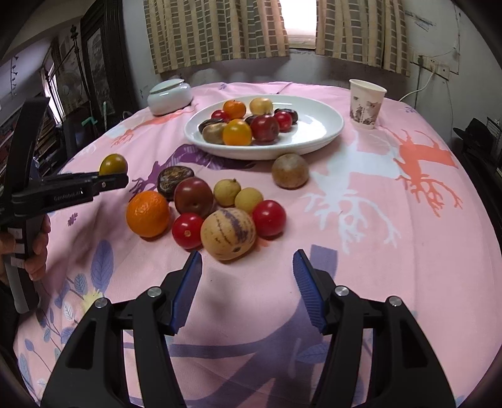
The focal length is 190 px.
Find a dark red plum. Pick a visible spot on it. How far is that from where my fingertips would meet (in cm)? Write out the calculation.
Where the fingertips would meet: pixel (250, 258), depth ≈ 12.9 cm
Dark red plum: pixel (194, 197), depth ≈ 17.0 cm
Ahead = object depth - fingertip depth = 17.0 - 12.9 = 4.1 cm
Right of the fingertips ≈ -5.1 cm
Down from the fingertips ≈ -4.4 cm
Distance = √(ahead² + right² + down²) = √(4.1² + (-5.1)² + (-4.4)²) = 7.9 cm
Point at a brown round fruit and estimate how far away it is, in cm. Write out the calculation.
Pixel: (290, 171)
Opposite edges: (287, 153), (292, 189)
Apparent span = √((292 - 287)² + (189 - 153)²) = 36 px
Real span ≈ 3.9 cm
Depth = focal length · real span / apparent span = 190 · 3.9 / 36 = 20.6 cm
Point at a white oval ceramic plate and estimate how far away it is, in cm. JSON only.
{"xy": [320, 126], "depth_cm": 28.7}
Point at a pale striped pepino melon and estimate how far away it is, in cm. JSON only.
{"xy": [228, 234], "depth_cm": 12.7}
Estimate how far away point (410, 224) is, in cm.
14.1
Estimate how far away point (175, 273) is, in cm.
8.9
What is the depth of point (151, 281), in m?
0.142
